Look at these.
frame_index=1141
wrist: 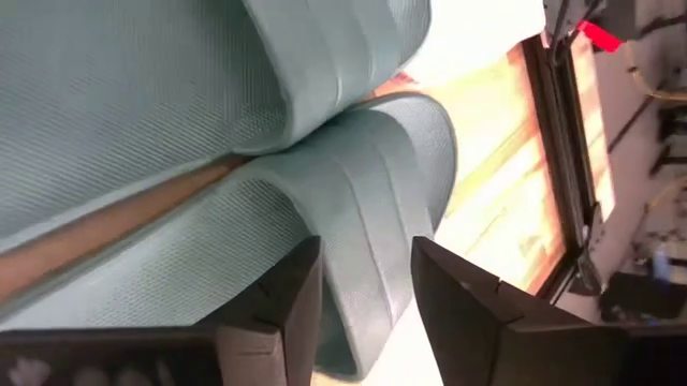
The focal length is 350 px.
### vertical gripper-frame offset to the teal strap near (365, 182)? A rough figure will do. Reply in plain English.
Shift 11 mm up to line up.

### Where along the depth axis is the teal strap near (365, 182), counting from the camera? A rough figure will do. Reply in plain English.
It's about 136 mm away.

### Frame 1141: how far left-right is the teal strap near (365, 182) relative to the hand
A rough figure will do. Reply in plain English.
Around 1 mm left.

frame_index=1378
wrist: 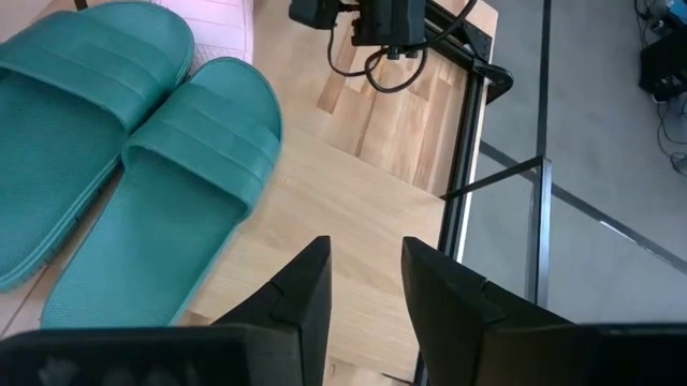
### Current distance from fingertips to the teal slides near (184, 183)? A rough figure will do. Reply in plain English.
My estimate: 218 mm.

